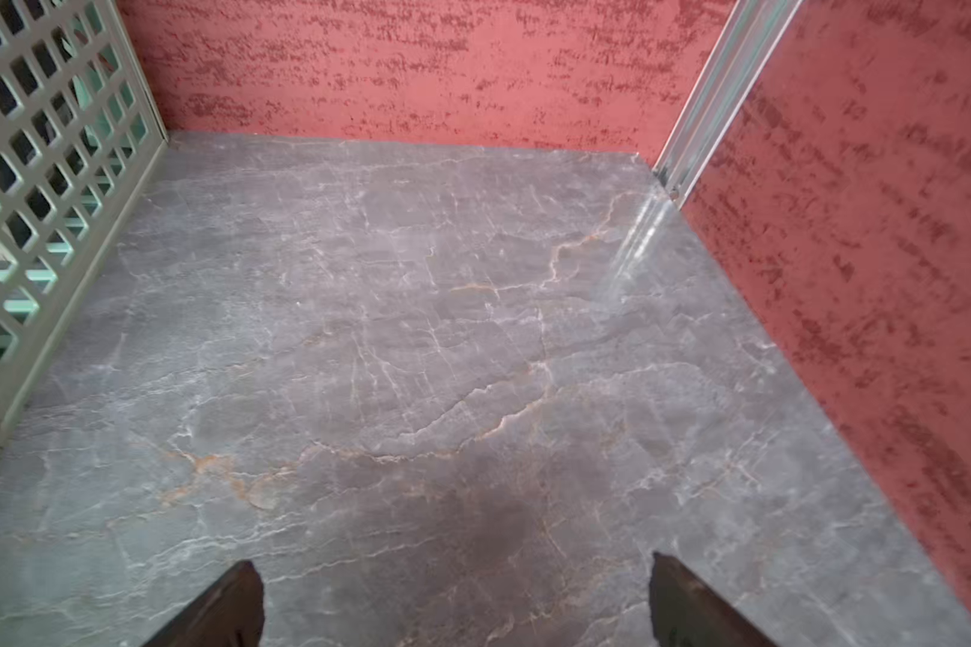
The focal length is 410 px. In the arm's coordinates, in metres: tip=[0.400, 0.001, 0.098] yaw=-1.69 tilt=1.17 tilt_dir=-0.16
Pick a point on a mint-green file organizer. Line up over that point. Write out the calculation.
Mint-green file organizer: pixel (3, 217)
Where the gripper would land: (432, 639)
Gap right in the picture: about -0.209 m
Gap up in the picture: about 0.143 m
Picture right, in the arm's axes = (cos(yaw), sin(yaw)) = (cos(-1.69), sin(-1.69)) = (-0.119, -0.993)
Picture up, in the arm's axes = (-sin(yaw), cos(yaw)) = (0.993, -0.119)
Move = gap right * picture right + gap up * picture up = -0.209 * (-0.119, -0.993) + 0.143 * (0.993, -0.119) = (0.167, 0.191) m
Target = tip + move = (0.400, 0.001) + (0.167, 0.191) = (0.567, 0.192) m
Distance to move = sqrt(0.167^2 + 0.191^2) = 0.254 m
Lined up already (within 0.02 m)? 0.254 >= 0.02, so no
